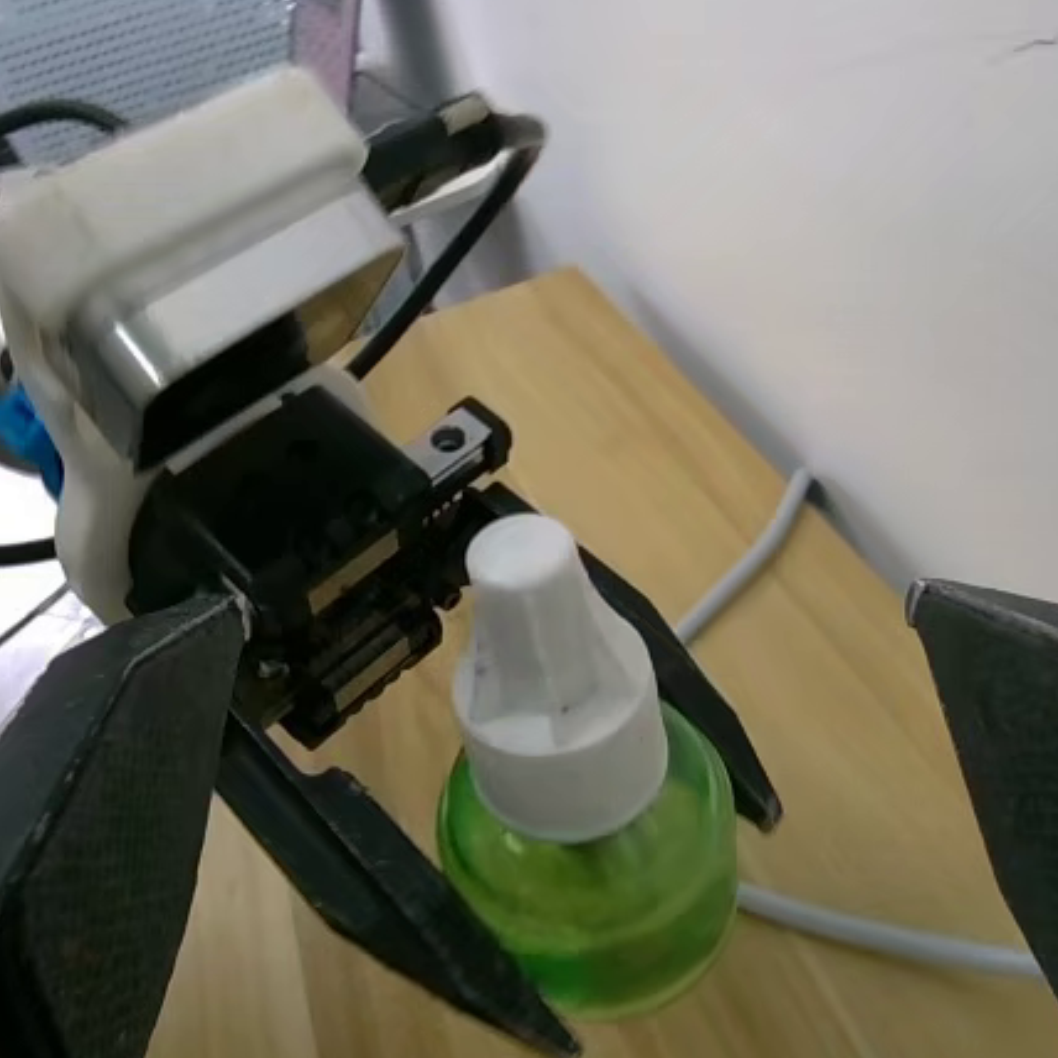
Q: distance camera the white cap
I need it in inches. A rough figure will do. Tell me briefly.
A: It's roughly 5 in from the lens.
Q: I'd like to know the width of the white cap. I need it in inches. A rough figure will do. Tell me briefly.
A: Maybe 1 in.
